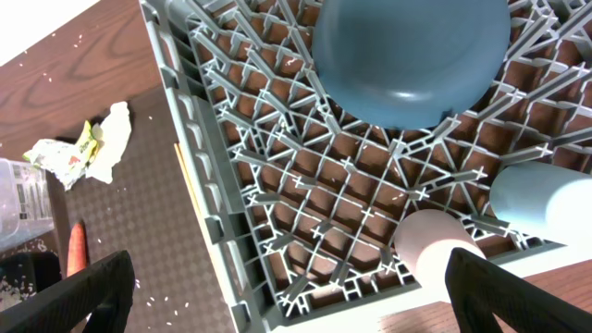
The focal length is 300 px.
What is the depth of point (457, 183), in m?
0.333
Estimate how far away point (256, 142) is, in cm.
40.8
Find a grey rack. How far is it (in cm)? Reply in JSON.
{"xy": [223, 29], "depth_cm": 43.3}
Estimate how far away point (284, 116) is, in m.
0.396
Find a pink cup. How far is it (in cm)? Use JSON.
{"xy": [430, 232], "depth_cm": 27.6}
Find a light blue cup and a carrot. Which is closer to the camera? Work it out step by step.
Light blue cup: pixel (541, 192), depth ≈ 24.6 cm
Carrot: pixel (77, 250), depth ≈ 46.3 cm
Comparison: 24.6 < 46.3
Closer: light blue cup
